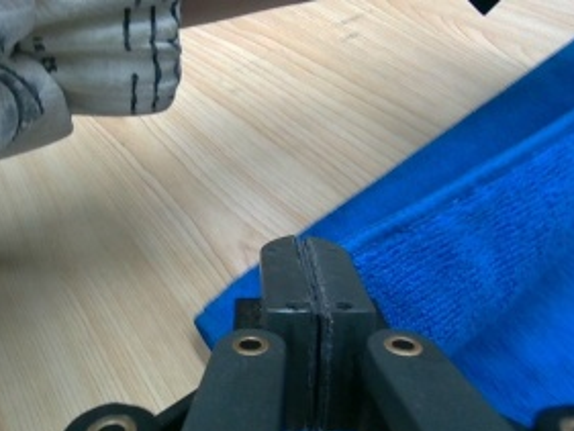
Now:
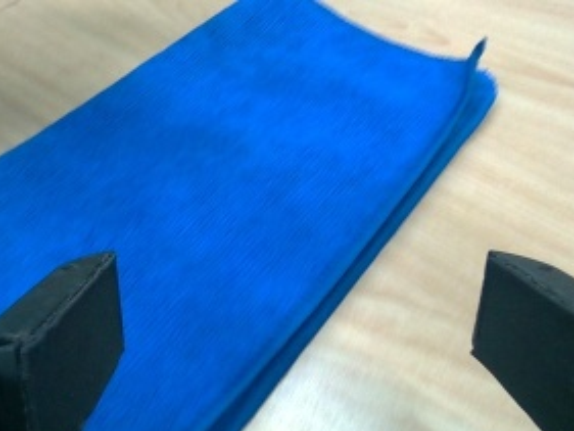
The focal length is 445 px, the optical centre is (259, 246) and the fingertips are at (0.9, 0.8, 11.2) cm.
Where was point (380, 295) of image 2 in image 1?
out of view
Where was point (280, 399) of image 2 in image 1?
out of view
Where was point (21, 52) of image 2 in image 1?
[378, 80]
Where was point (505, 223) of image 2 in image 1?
out of view
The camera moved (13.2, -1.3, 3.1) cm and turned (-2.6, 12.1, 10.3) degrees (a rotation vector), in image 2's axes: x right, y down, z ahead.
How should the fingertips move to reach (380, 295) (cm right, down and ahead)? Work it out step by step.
In image 1: out of view, so can't triangulate
Estimated depth ≈ 15.3 cm
Right of the camera = (x − centre x) × depth / focal length = (380 − 259) × 15.3 / 445 = 4.2 cm
Down from the camera = (y − centre y) × depth / focal length = (295 − 246) × 15.3 / 445 = 1.7 cm
From the fingertips = (right, down, depth) − fingertips = (4.2, 1.7, 15.3) − (0.9, 0.8, 11.2) = (3.3, 0.9, 4.1) cm
Would the fingertips close on that exact spot? no
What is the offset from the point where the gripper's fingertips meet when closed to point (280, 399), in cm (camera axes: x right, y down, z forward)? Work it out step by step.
In image 1: out of view, so can't triangulate
Estimated depth ≈ 13.5 cm
Right of the camera = (x − centre x) × depth / focal length = (280 − 259) × 13.5 / 445 = 0.6 cm
Down from the camera = (y − centre y) × depth / focal length = (399 − 246) × 13.5 / 445 = 4.6 cm
From the fingertips = (right, down, depth) − fingertips = (0.6, 4.6, 13.5) − (0.9, 0.8, 11.2) = (-0.3, 3.8, 2.3) cm
Would the fingertips close on that exact spot? no
